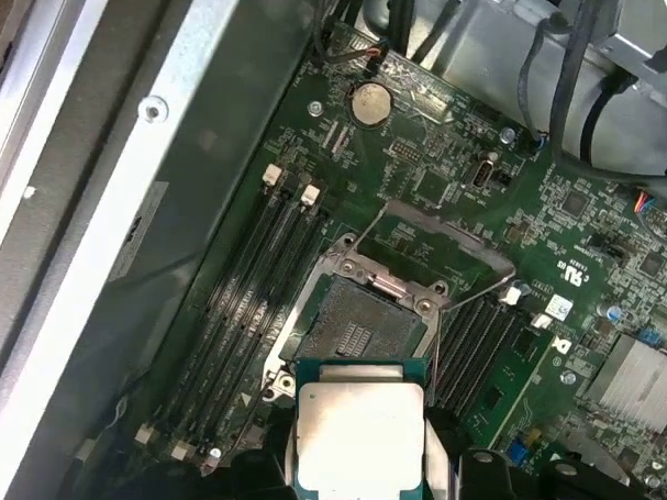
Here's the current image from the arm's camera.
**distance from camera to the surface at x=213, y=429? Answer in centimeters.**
23.9 cm

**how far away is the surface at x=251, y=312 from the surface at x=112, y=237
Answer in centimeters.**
15.8 cm

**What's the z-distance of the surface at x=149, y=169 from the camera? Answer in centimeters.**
7.8 cm

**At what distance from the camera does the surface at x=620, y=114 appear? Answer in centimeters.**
24.6 cm

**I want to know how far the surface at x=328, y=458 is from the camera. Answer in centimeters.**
15.0 cm

